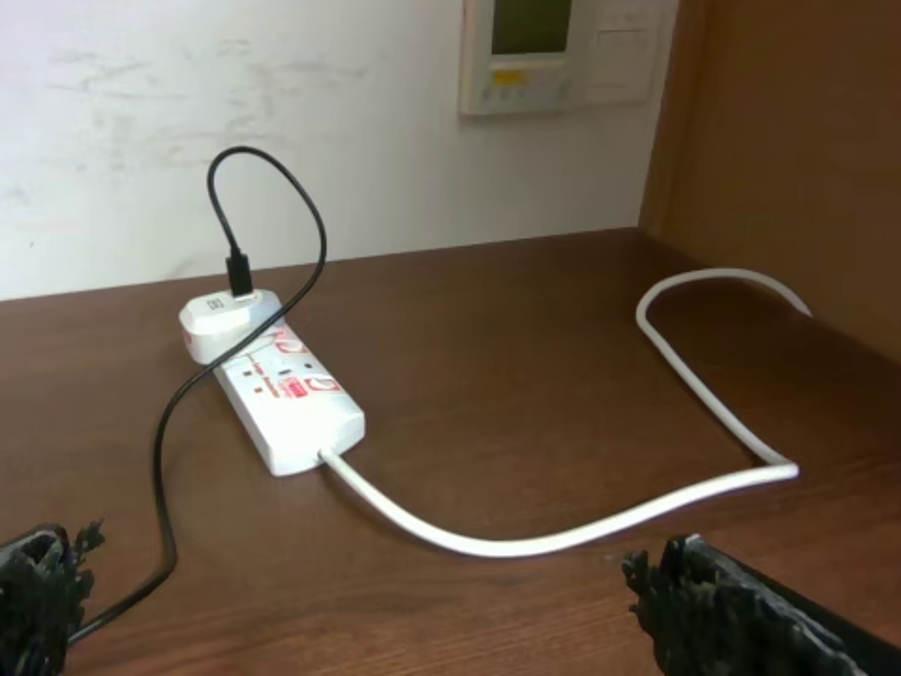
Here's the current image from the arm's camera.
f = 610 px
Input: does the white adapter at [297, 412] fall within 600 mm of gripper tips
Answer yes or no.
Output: Yes
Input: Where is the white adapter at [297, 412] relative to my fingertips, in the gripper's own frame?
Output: 46 mm left; 125 mm down; 247 mm forward
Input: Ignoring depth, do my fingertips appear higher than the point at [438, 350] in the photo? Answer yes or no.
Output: No
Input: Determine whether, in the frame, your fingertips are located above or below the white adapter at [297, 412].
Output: Below
